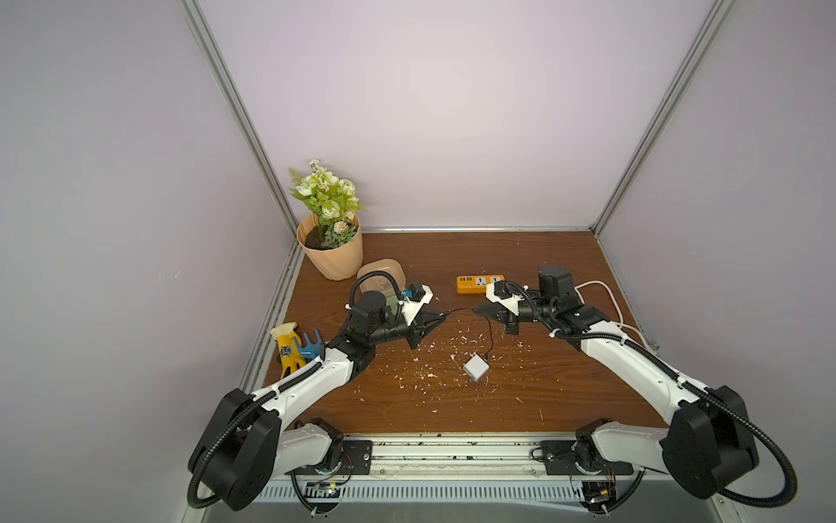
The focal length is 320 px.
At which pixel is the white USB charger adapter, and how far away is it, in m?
(476, 368), 0.866 m
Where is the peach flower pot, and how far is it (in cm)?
(344, 263), 98.8 cm
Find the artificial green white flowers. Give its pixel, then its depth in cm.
(334, 202), 92.7 cm
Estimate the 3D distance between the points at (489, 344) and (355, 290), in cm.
49.7
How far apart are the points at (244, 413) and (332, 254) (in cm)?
57.8
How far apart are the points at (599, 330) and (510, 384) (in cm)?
38.4
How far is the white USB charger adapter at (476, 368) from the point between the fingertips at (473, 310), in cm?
21.1
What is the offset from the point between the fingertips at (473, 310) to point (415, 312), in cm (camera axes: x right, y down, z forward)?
-13.5, -0.7, -6.4
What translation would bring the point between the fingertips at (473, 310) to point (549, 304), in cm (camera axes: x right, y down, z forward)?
13.6, -3.1, -12.0
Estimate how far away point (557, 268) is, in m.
0.66
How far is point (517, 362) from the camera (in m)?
0.90
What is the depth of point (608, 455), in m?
0.61
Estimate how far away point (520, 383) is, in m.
0.86
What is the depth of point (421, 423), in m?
0.80
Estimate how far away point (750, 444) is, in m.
0.42
